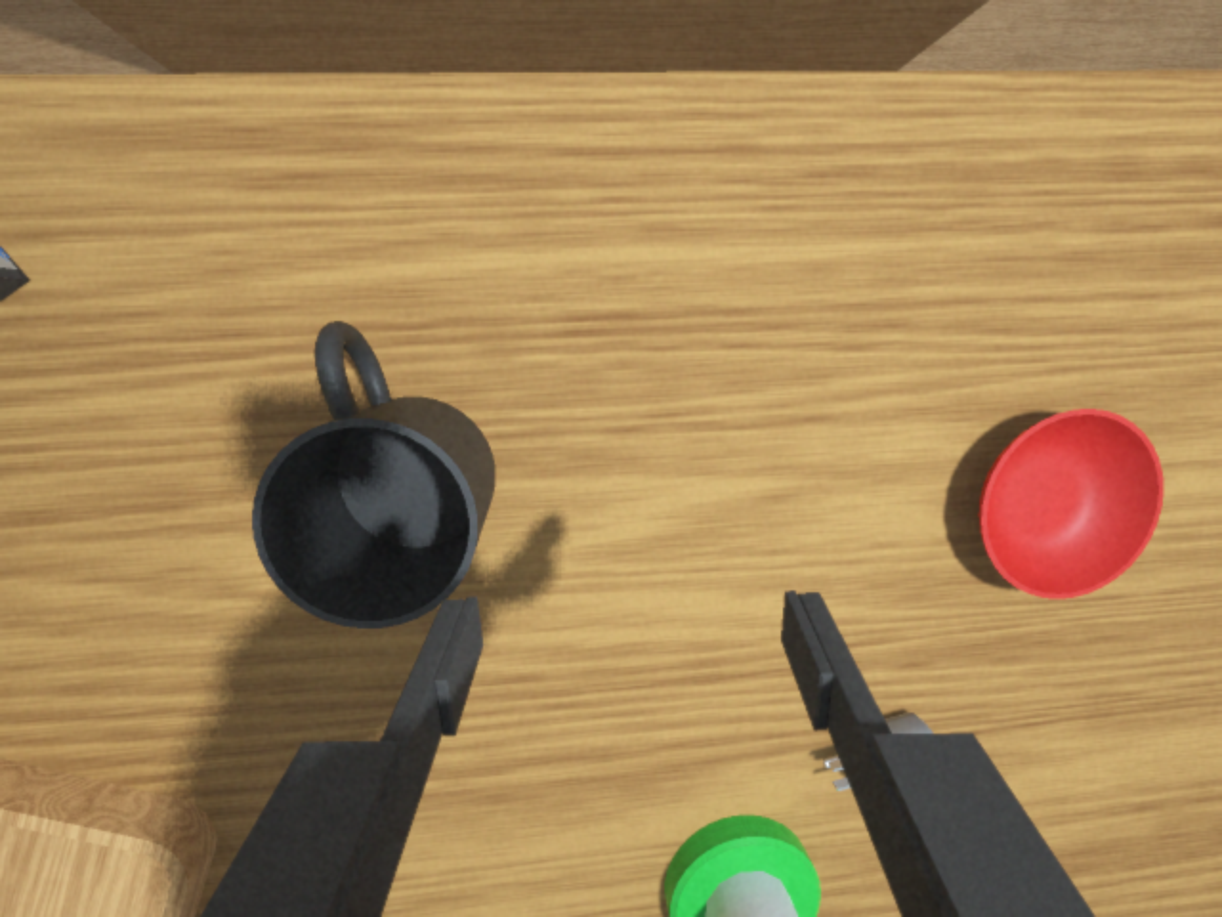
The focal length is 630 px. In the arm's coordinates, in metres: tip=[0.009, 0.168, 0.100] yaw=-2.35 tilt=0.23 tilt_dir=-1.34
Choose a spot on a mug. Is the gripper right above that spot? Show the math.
Mug: pixel (373, 499)
Where the gripper would land: (580, 459)
Error right in the image ~ -0.105 m
Error up in the image ~ -0.015 m
Image right, in the arm's axes = (cos(yaw), sin(yaw)) = (cos(-2.35), sin(-2.35)) = (-0.703, -0.711)
Image up, in the arm's axes = (-sin(yaw), cos(yaw)) = (0.711, -0.703)
Move = error right * image right + error up * image up = -0.105 * (-0.703, -0.711) + (-0.015) * (0.711, -0.703) = (0.063, 0.085) m
New position = tip + move = (0.009, 0.168) + (0.063, 0.085) = (0.072, 0.253) m
Distance to move = sqrt(0.063**2 + 0.085**2) = 0.106 m
Lined up (within 0.02 m)? 0.106 >= 0.02, so no
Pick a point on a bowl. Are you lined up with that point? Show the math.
Bowl: pixel (1072, 503)
Where the gripper would land: (580, 459)
Error right in the image ~ 0.275 m
Error up in the image ~ -0.038 m
Image right, in the arm's axes = (cos(yaw), sin(yaw)) = (cos(-2.35), sin(-2.35)) = (-0.703, -0.711)
Image up, in the arm's axes = (-sin(yaw), cos(yaw)) = (0.711, -0.703)
Move = error right * image right + error up * image up = 0.275 * (-0.703, -0.711) + (-0.038) * (0.711, -0.703) = (-0.220, -0.169) m
New position = tip + move = (0.009, 0.168) + (-0.220, -0.169) = (-0.211, -0.001) m
Distance to move = sqrt((-0.220)**2 + (-0.169)**2) = 0.277 m
Lined up (within 0.02 m)? 0.277 >= 0.02, so no
